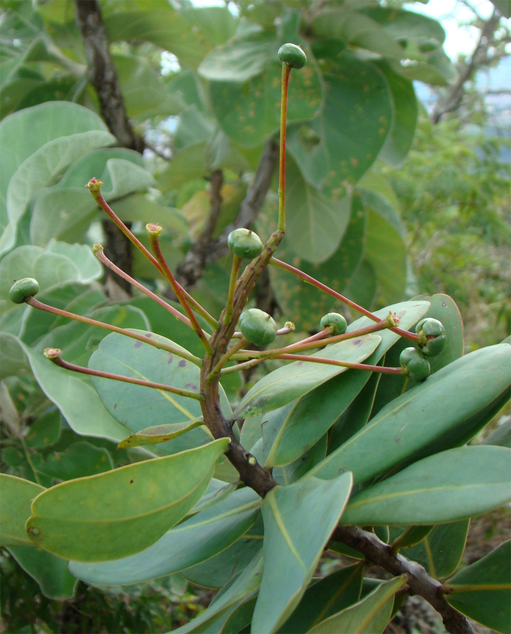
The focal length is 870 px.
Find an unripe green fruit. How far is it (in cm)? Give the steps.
Location: (431, 336)
Edges: (428, 317), (434, 355)
Apparent span = √((434 - 428)² + (355 - 317)²) = 38 px
Physical span ≈ 1.4 cm
Depth = focal length · physical span / apparent span = 870 · 1.4 / 38 = 32.1 cm
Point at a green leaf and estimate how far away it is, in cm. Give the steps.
Location: (120, 504)
Edges: (33, 541), (227, 446)
Apparent span = √((227 - 33)² + (541 - 446)²) = 216 px
Physical span ≈ 6.7 cm
Depth = focal length · physical span / apparent span = 870 · 6.7 / 216 = 27.0 cm
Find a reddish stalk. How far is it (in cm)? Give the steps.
Location: (114, 329)
Edges: (25, 300), (200, 360)
Apparent span = √((200 - 25)² + (360 - 300)²) = 185 px
Physical span ≈ 6.2 cm
Depth = focal length · physical span / apparent span = 870 · 6.2 / 185 = 29.2 cm
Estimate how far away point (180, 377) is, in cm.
34.0
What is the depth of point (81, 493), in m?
0.262
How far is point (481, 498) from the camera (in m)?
0.263
